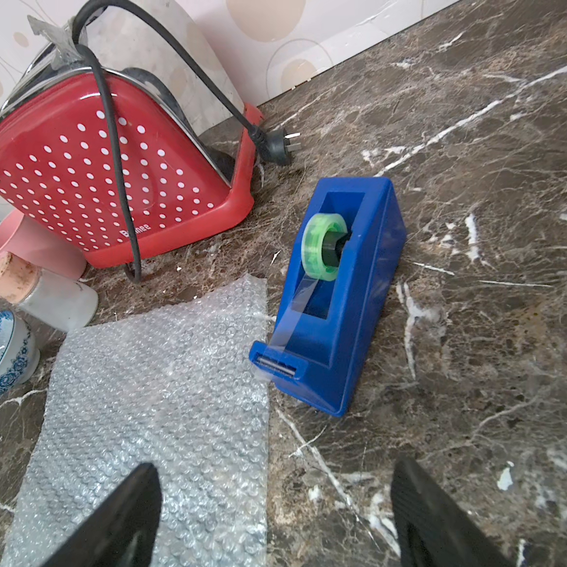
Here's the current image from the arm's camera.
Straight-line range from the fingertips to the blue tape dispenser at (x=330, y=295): 142 mm.
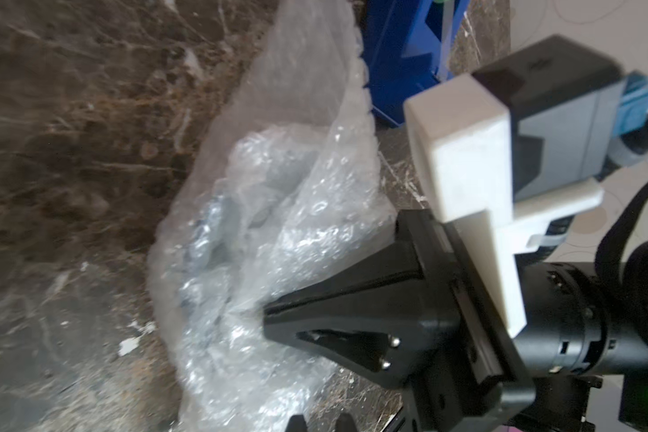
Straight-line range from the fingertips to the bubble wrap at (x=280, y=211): 74 mm.
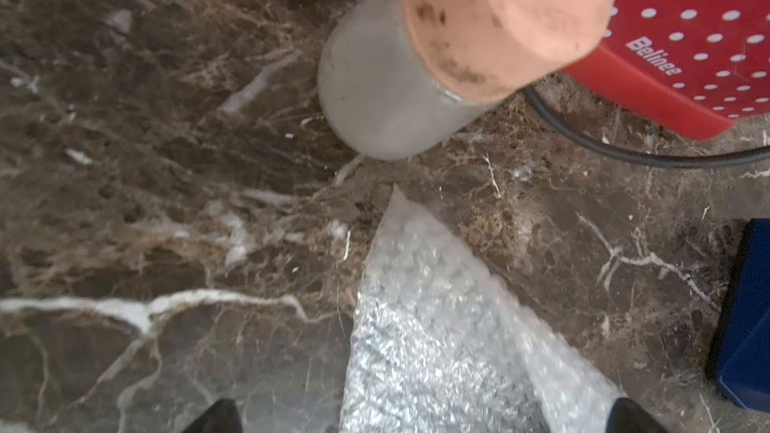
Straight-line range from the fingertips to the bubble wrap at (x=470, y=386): 124 mm.
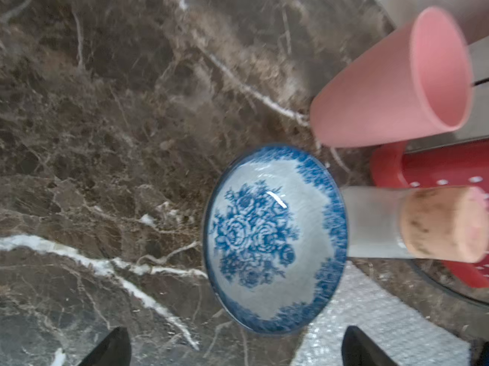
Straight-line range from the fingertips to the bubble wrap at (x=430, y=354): 370 mm.
